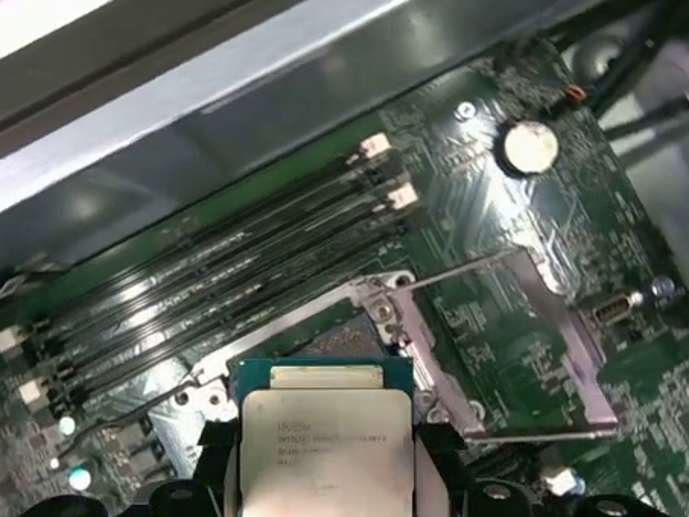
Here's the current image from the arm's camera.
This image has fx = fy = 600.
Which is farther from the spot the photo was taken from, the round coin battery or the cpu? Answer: the round coin battery
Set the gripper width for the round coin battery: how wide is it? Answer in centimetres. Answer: 2.4 cm
